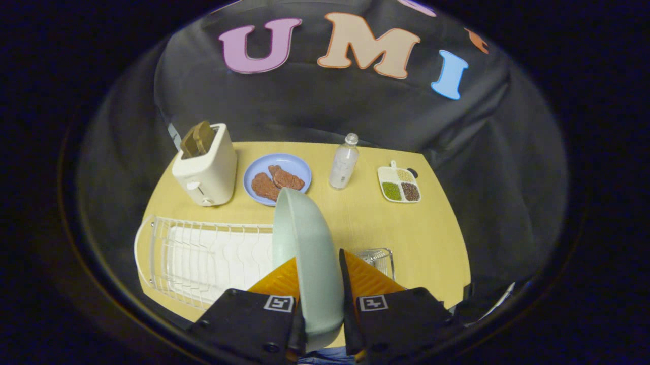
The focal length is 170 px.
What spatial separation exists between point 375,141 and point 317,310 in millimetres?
836

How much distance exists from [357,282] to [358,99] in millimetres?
733

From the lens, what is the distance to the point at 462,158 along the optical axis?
0.762 meters

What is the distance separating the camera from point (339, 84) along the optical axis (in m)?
0.549

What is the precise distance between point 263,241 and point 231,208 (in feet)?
0.515

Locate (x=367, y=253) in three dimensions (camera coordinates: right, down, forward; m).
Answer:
(0.087, 0.169, 0.345)

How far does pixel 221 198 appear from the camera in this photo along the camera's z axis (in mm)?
379

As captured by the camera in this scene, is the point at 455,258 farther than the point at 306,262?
Yes

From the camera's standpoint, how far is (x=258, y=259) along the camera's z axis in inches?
12.34

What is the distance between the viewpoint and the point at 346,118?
69.3 centimetres

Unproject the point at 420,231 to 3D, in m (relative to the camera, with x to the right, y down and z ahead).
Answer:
(0.295, 0.158, 0.463)

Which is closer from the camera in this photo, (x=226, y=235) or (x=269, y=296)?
(x=269, y=296)

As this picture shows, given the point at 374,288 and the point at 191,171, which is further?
the point at 191,171

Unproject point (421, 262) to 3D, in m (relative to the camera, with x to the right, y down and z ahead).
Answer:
(0.270, 0.248, 0.388)

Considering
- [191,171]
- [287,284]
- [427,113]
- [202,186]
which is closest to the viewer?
[287,284]

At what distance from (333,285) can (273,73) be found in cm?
75.1

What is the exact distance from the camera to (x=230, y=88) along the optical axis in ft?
1.638

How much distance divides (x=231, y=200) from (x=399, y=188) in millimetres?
539

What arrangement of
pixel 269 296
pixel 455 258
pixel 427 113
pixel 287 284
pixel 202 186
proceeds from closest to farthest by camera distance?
1. pixel 269 296
2. pixel 287 284
3. pixel 202 186
4. pixel 455 258
5. pixel 427 113

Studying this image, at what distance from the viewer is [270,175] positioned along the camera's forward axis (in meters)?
0.492

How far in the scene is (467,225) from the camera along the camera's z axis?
74.5 centimetres

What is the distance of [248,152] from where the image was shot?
0.557 metres

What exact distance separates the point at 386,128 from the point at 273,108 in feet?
1.757
